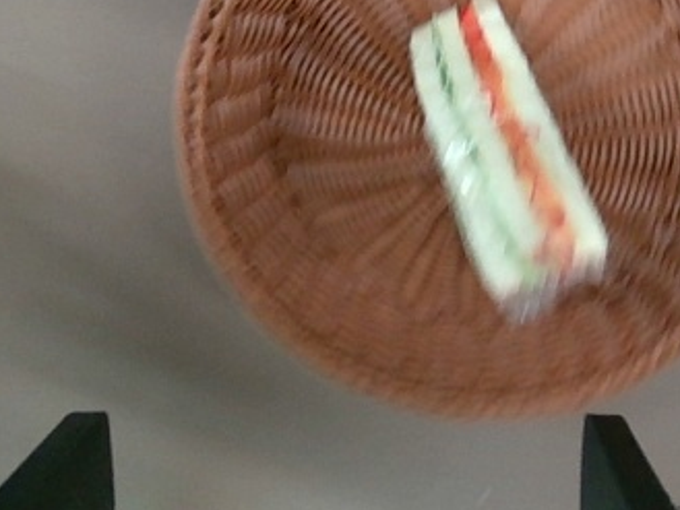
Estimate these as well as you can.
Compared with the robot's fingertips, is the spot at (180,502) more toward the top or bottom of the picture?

Bottom.

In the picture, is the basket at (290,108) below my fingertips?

Nope.

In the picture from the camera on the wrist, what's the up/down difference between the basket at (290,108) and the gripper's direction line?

40 mm up.

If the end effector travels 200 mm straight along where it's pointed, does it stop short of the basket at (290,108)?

Yep.

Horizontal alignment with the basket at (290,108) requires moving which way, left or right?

Left.

